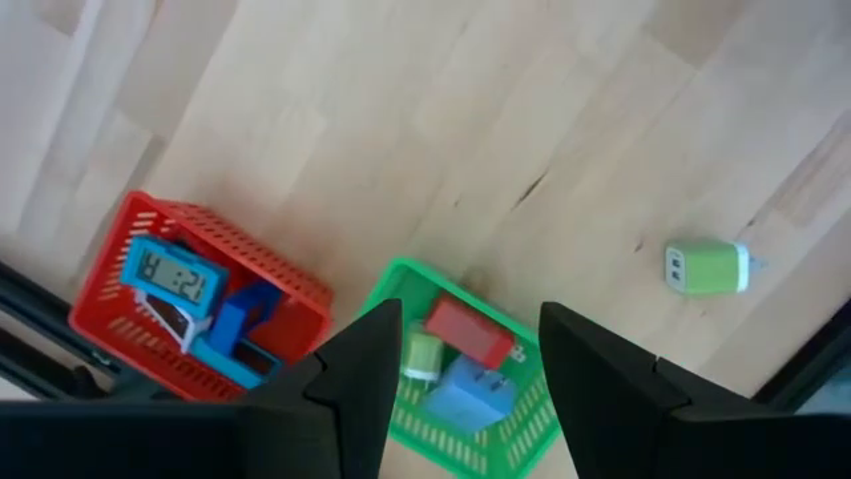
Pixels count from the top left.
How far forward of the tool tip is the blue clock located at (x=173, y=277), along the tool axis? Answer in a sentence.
In the pointing direction, the distance still to close between the jaws and the blue clock located at (x=173, y=277) is 16.1 centimetres.
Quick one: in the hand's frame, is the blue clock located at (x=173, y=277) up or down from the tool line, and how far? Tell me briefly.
It's 6.2 centimetres down.
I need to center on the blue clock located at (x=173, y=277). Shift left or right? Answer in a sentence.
Relative to my fingers, the blue clock located at (x=173, y=277) is on my left.
